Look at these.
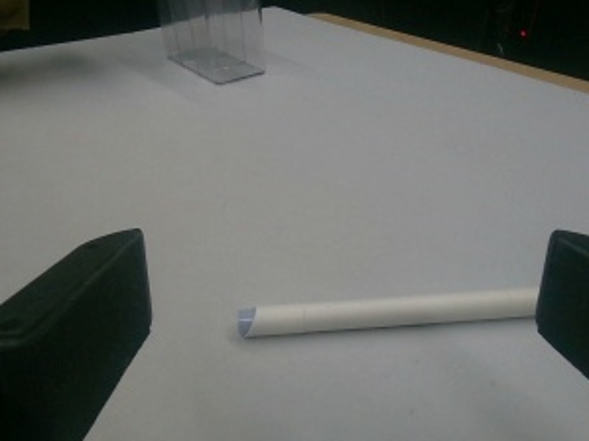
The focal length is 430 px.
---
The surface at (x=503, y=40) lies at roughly 1996 mm from the camera.
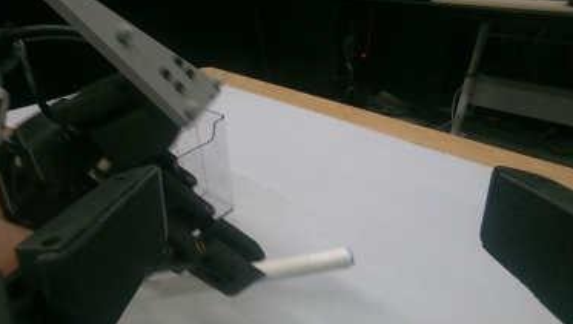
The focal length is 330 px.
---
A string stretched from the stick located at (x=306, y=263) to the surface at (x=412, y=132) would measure 373 mm.
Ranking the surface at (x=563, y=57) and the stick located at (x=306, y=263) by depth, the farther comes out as the surface at (x=563, y=57).
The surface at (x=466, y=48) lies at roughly 1741 mm from the camera.
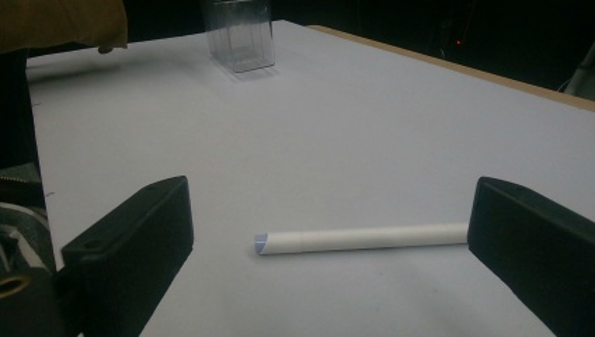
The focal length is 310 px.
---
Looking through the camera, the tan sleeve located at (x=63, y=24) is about 363 mm away.
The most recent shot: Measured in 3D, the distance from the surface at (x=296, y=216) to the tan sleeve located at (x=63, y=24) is 380 mm.
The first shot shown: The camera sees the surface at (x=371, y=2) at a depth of 1470 mm.
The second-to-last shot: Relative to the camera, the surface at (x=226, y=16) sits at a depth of 1409 mm.
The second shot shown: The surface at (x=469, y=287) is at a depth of 256 mm.
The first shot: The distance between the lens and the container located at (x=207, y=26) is 406 mm.
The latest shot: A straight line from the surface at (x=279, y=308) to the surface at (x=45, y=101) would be 367 mm long.
